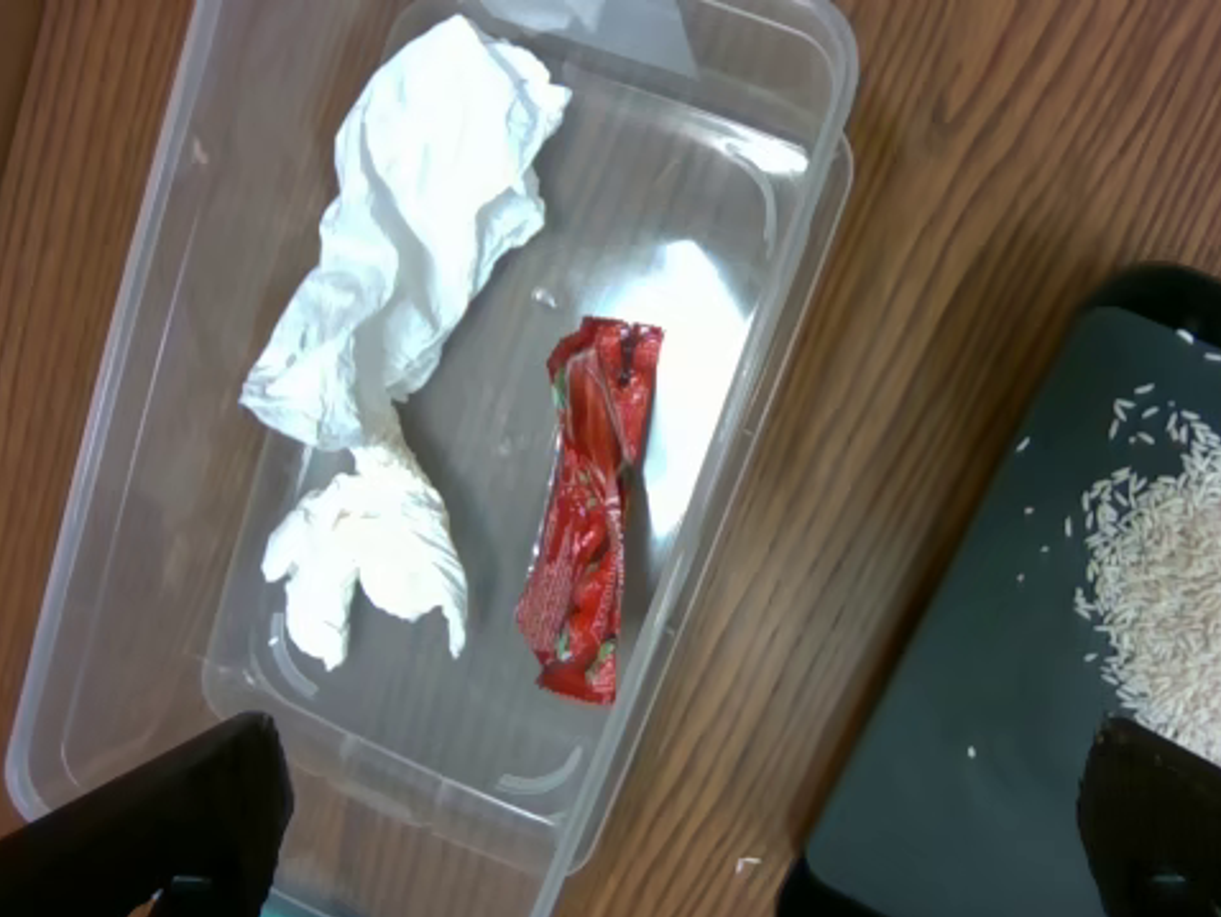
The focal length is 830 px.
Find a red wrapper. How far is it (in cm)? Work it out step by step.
Pixel: (604, 358)
Edge pixels: (559, 691), (609, 321)
Size in pixels = √((609 - 559)² + (691 - 321)²) = 373 px
True size ≈ 13.4 cm
Distance from the camera = focal length · true size / size in pixels = 830 · 13.4 / 373 = 29.8 cm
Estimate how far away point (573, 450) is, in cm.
30.2
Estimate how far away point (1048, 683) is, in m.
0.307
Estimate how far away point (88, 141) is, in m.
0.362
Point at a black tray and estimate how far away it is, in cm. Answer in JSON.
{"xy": [946, 839], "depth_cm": 32.0}
